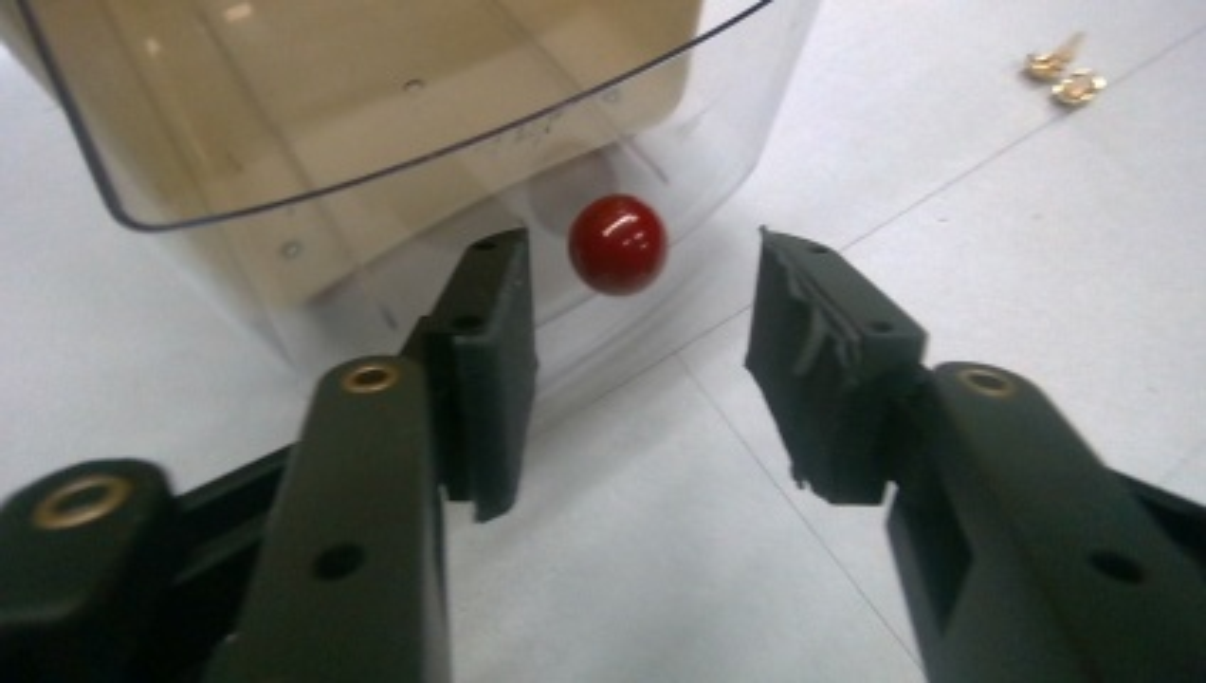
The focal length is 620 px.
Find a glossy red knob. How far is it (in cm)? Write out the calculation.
Location: (618, 234)
Edges: (583, 279), (652, 211)
Size in pixels = sqrt((652 - 583)^2 + (279 - 211)^2) = 97 px
Real size: about 2.0 cm
Depth = focal length * real size / size in pixels = 620 * 2.0 / 97 = 12.8 cm
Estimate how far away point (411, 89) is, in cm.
17.3
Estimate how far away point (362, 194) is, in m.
0.155
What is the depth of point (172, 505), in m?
0.063
